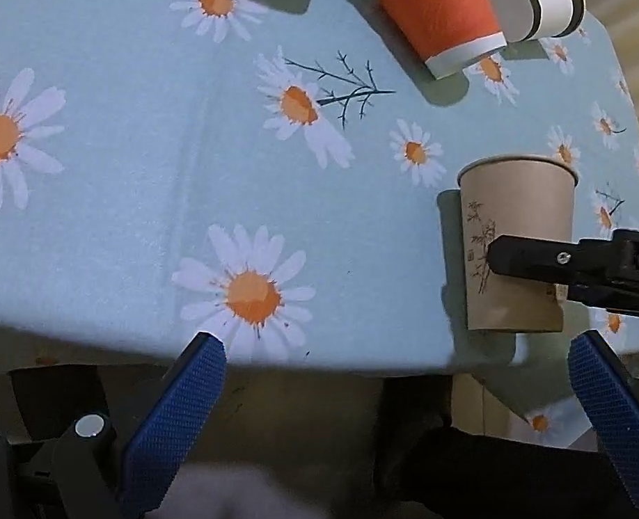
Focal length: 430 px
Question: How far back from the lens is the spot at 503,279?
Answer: approximately 196 millimetres

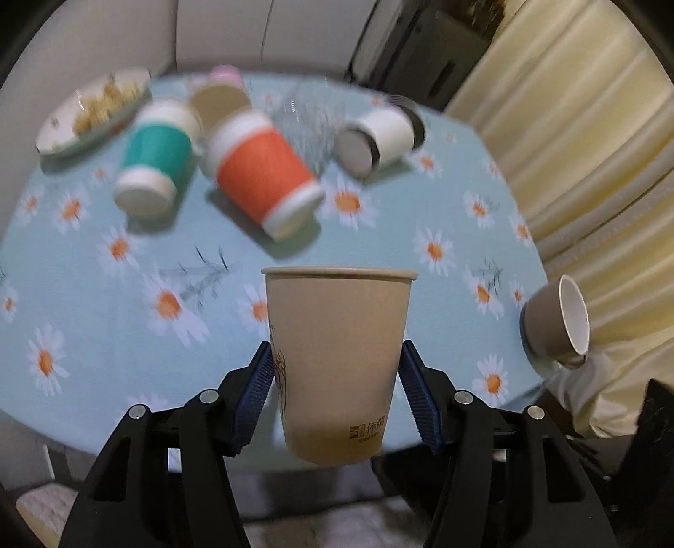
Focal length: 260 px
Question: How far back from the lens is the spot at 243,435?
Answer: approximately 68 millimetres

